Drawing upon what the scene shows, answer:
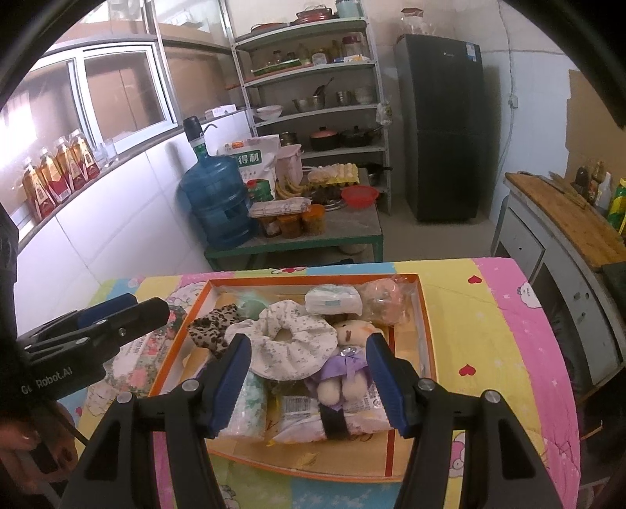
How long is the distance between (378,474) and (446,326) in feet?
0.597

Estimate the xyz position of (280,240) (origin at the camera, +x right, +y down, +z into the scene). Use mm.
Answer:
(-124, -140, 1002)

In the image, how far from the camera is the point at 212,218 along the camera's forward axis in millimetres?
963

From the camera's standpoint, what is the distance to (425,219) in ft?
5.801

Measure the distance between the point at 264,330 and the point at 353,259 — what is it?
4.642ft

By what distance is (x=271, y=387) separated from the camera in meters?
0.204

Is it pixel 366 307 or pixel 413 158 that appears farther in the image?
pixel 413 158

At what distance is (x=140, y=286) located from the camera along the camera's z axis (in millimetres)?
442

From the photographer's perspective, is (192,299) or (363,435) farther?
(192,299)

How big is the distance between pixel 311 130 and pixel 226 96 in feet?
2.726

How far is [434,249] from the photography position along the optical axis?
1553 millimetres

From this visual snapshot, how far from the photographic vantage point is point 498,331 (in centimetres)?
22.1

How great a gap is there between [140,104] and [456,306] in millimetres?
1461

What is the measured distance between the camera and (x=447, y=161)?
140.7 cm

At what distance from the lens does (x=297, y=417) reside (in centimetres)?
18.1

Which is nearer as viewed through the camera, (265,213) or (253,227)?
(265,213)

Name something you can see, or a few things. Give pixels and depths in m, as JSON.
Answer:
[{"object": "orange-rimmed box", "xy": [426, 336], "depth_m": 0.223}, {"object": "white floral scrunchie", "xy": [291, 340], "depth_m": 0.209}, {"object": "small plush bear", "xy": [346, 364], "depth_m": 0.185}, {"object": "leopard-print scrunchie", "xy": [213, 325], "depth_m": 0.249}, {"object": "cartoon-print tablecloth", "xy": [500, 352], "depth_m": 0.201}]

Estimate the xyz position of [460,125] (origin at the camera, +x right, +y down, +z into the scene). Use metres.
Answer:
(1.059, -1.038, 1.203)
